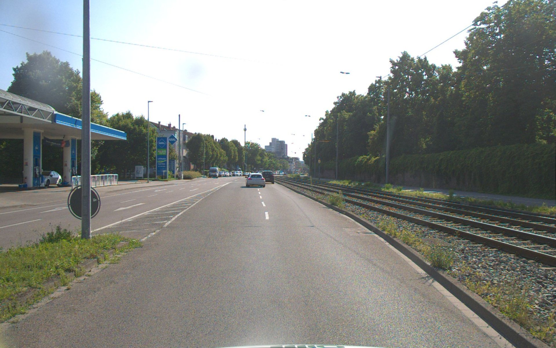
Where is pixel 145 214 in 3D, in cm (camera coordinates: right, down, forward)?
(-490, 148, 1670)

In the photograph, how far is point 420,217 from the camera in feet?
54.8

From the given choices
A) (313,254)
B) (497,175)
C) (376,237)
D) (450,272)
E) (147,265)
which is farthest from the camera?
(497,175)

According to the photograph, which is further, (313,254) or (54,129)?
(54,129)

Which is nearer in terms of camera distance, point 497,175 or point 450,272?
point 450,272

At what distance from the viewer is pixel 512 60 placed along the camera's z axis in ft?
115

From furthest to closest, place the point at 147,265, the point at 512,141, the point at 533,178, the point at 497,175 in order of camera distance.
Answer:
1. the point at 512,141
2. the point at 497,175
3. the point at 533,178
4. the point at 147,265

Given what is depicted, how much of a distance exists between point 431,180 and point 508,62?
1134cm

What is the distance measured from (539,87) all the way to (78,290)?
3473 centimetres

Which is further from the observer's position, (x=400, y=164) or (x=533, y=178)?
(x=400, y=164)

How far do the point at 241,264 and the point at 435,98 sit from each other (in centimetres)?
5098

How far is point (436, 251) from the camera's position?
739 centimetres

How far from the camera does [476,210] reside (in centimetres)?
1946

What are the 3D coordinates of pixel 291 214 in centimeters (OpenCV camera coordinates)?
(32, 149, 1711)

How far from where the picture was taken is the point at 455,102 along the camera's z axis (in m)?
50.1

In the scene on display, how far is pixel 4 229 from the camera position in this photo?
41.8ft

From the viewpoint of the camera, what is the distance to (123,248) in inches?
350

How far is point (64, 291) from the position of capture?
5865 millimetres

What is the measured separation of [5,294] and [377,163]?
54.9 m

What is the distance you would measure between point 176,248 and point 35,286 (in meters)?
3.76

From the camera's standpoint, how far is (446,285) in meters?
6.51

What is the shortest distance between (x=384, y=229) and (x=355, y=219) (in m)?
3.60

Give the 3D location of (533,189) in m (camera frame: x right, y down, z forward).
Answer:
(14.02, 0.95, 26.11)
